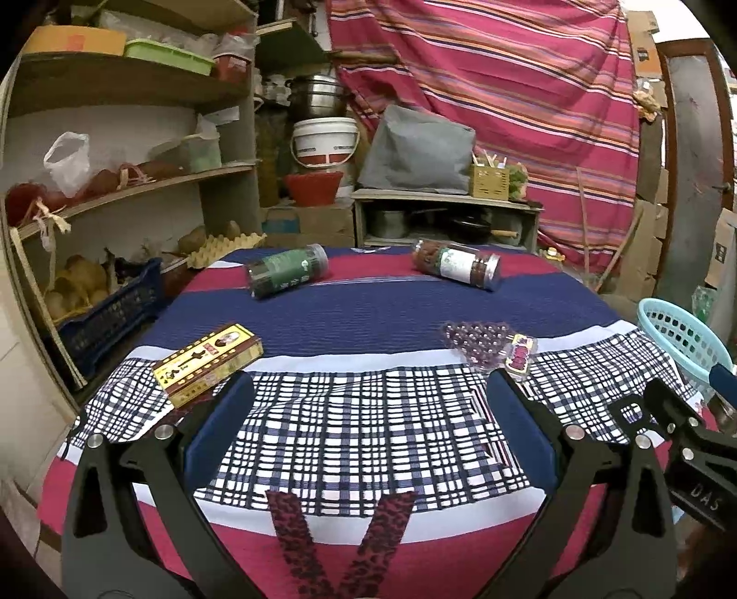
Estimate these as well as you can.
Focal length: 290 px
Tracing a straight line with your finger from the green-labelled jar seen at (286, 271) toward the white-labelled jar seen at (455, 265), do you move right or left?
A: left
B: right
B
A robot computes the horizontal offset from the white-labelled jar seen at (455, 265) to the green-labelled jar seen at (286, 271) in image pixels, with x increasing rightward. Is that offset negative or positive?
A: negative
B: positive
A
